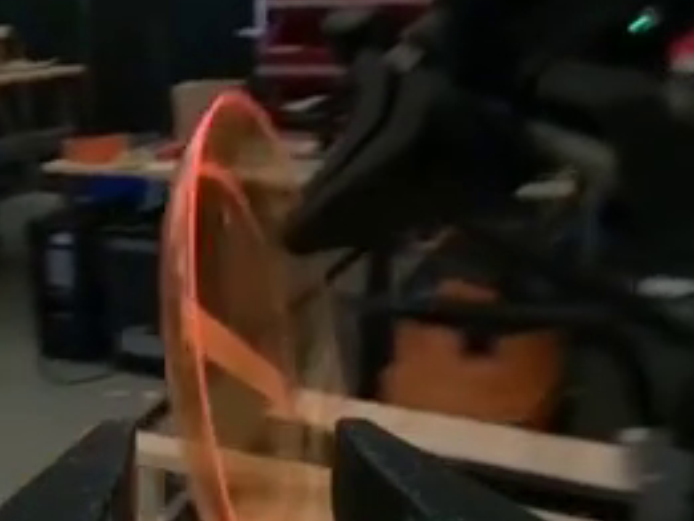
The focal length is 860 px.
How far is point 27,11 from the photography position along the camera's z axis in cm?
478.7

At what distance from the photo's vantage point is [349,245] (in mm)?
325

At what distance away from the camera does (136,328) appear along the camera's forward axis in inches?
132.92

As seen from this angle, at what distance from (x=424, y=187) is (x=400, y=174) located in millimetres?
11

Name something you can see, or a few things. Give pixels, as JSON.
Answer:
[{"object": "orange plate", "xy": [245, 400]}]

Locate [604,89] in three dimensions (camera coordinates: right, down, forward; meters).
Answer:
(0.073, -0.050, 0.278)

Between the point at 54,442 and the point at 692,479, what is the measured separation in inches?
95.91

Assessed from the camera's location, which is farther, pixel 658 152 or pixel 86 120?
pixel 86 120

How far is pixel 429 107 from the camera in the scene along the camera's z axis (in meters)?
0.31

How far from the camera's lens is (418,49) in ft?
1.09

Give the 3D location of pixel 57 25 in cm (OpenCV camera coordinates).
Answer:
(-165.2, -135.2, 478.2)

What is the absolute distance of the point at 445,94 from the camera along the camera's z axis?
304 millimetres

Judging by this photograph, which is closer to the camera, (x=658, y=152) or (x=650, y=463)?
(x=658, y=152)

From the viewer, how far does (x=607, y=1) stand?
31.5 centimetres

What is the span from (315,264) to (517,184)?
77 mm

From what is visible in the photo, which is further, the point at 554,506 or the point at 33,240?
the point at 33,240

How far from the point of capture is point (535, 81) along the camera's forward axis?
0.30 meters

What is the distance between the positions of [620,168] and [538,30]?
59mm
